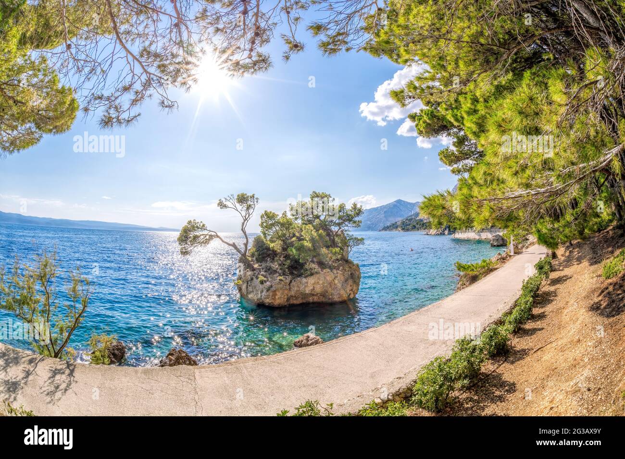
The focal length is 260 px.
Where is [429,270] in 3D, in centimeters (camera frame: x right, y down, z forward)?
(1457, 512, 3250)

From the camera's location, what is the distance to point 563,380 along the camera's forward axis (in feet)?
12.3

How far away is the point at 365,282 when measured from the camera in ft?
91.0

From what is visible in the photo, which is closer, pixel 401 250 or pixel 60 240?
pixel 401 250

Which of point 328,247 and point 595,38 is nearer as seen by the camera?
point 595,38

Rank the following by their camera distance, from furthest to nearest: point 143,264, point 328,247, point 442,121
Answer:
point 143,264, point 328,247, point 442,121

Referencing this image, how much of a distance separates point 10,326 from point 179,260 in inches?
1842

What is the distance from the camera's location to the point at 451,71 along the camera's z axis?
5578 mm

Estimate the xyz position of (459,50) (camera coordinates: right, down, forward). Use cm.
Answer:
(283, -345, 502)

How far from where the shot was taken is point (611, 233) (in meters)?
10.6

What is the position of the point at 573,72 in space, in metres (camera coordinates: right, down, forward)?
(4.85, -2.93, 4.85)

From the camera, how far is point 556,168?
423cm

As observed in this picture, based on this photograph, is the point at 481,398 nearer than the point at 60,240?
Yes

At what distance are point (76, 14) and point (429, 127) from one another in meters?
11.7

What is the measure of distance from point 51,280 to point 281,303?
39.3 ft

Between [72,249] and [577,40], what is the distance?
81.1 meters

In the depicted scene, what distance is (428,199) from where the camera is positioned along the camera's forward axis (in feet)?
17.2

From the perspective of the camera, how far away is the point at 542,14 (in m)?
4.93

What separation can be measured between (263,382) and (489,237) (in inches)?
3260

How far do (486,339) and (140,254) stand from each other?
71.2 m

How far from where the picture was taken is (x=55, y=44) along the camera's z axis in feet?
16.0
